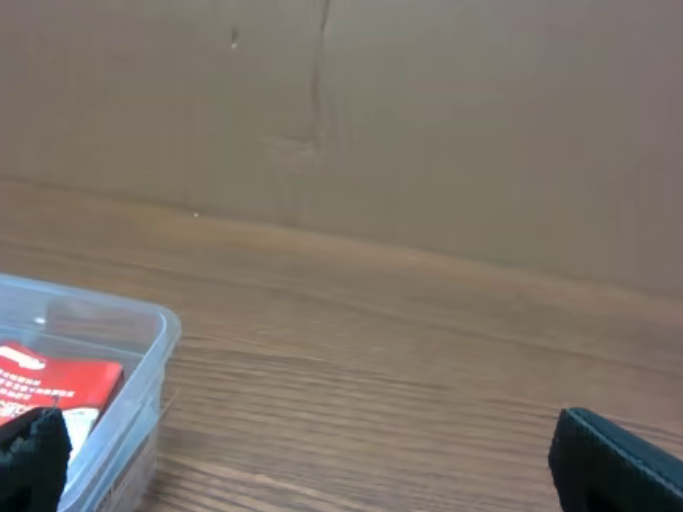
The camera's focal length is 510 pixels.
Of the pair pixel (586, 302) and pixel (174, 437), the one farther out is pixel (586, 302).
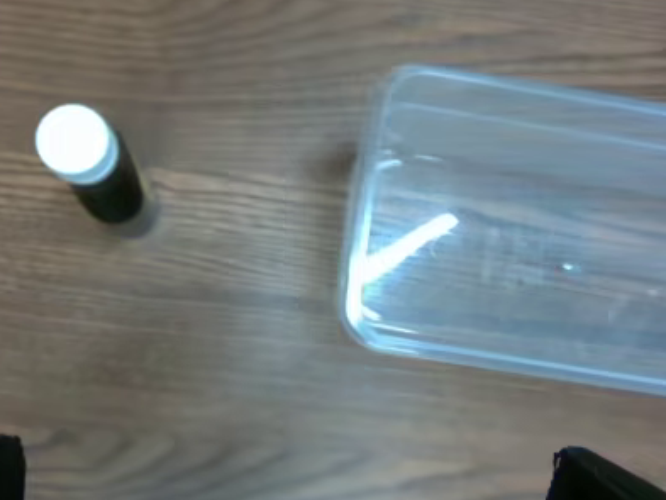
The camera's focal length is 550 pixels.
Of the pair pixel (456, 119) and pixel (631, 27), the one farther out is pixel (631, 27).
